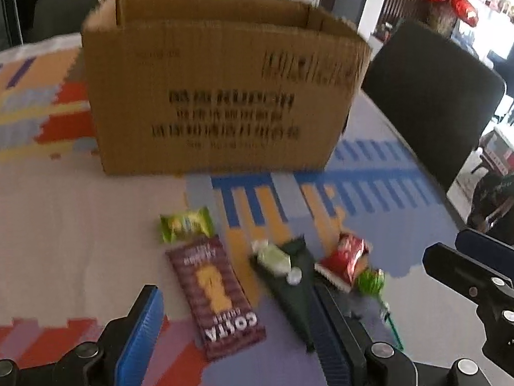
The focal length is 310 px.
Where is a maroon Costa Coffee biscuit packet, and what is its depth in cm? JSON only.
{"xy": [225, 316], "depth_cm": 20.8}
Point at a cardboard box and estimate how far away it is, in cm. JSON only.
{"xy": [200, 81], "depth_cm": 21.7}
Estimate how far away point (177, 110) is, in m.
0.235
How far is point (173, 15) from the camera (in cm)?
28.5
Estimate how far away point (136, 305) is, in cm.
9.9
